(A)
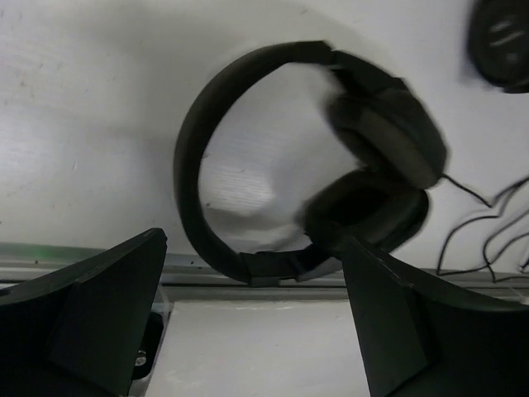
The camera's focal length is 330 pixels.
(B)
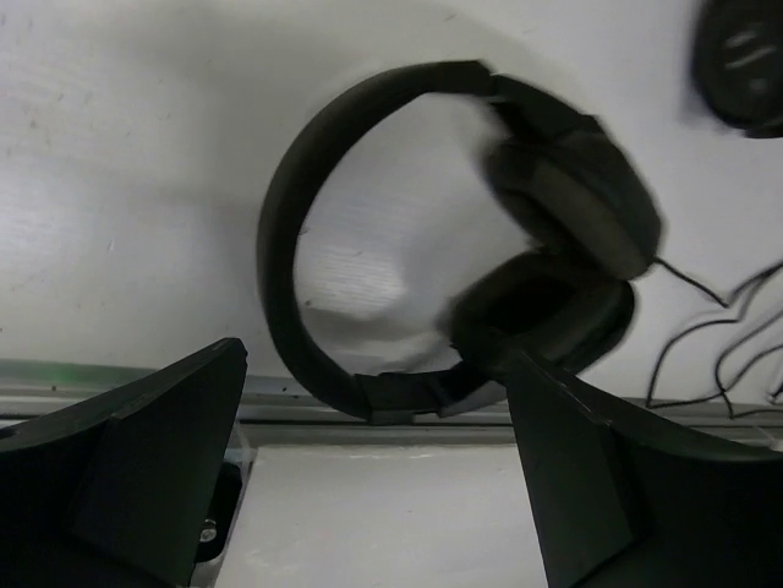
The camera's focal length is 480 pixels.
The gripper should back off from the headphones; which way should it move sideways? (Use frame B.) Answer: Left
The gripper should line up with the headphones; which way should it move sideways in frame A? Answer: Right
